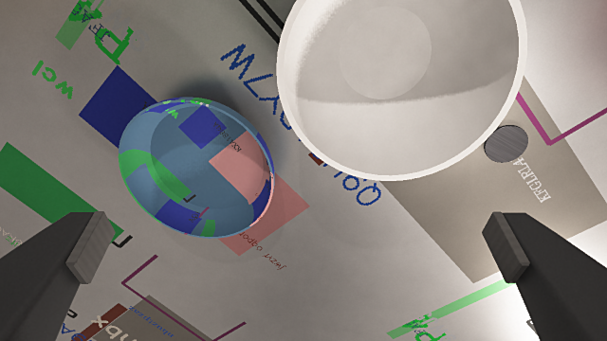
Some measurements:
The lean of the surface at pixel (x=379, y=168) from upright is 3°.
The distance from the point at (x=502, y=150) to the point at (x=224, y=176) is 0.183 m.
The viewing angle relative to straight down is 29°.
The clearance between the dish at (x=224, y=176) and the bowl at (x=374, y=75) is 0.031 m.
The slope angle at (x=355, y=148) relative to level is 73°.
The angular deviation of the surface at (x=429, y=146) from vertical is 14°.
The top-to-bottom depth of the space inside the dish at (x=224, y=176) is 0.021 m.
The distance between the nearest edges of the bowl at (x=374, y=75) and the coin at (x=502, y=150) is 0.040 m.
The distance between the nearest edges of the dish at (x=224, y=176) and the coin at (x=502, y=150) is 0.134 m.
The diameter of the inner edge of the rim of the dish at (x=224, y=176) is 0.097 m.
